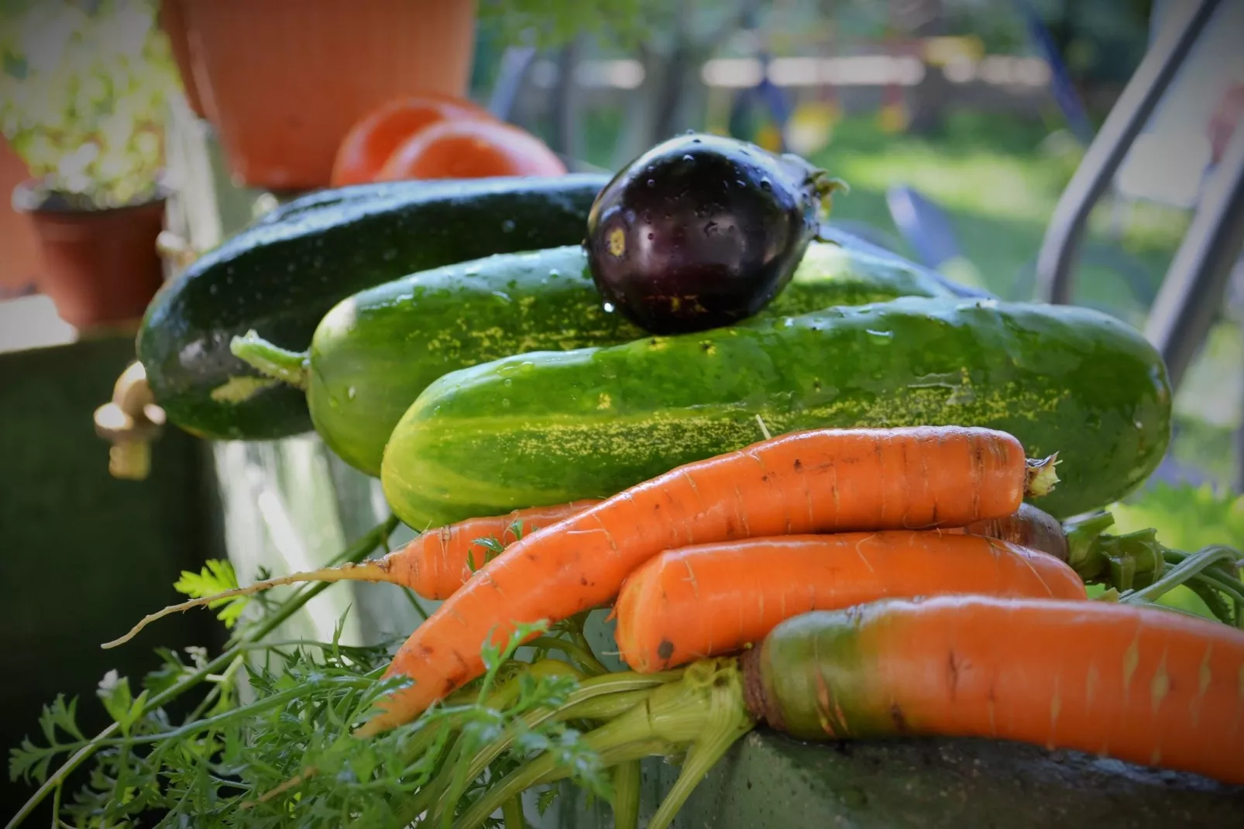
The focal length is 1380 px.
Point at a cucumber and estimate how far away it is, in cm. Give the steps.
Position in the image: (792, 391)
Edge pixels: (393, 435), (1165, 373)
Span in the image = √((1165 - 393)² + (435 - 373)²) = 774 px
Real span ≈ 21.1 cm
Depth = focal length × real span / span in the image = 1380 × 21.1 / 774 = 37.6 cm
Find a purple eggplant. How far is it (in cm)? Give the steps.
Position in the image: (703, 231)
Edge pixels: (593, 275), (837, 180)
Span in the image = √((837 - 593)² + (275 - 180)²) = 262 px
Real span ≈ 7.3 cm
Depth = focal length × real span / span in the image = 1380 × 7.3 / 262 = 38.5 cm
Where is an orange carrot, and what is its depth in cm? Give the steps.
Position in the image: (708, 517)
Edge pixels: (394, 656), (1012, 437)
Span in the image = √((1012 - 394)² + (656 - 437)²) = 656 px
Real span ≈ 16.1 cm
Depth = focal length × real span / span in the image = 1380 × 16.1 / 656 = 33.9 cm
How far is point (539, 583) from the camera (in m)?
0.336
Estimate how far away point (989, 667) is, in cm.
30.8
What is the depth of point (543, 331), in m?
0.414
